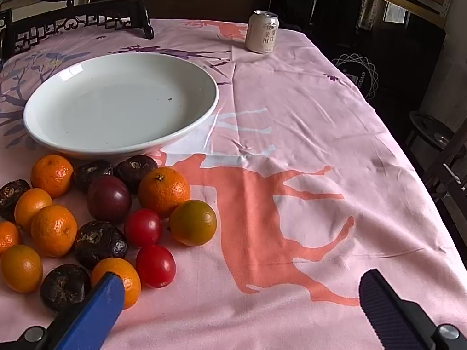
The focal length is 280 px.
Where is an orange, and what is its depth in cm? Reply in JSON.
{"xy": [164, 190], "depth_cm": 22.0}
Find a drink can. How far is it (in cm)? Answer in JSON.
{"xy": [263, 24], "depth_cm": 51.3}
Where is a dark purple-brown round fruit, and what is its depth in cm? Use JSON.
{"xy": [66, 283], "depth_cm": 16.2}
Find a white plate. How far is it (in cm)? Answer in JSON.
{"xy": [110, 105], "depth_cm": 33.4}
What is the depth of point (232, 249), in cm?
23.0
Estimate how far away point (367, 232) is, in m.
0.255
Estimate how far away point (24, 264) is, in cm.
15.5
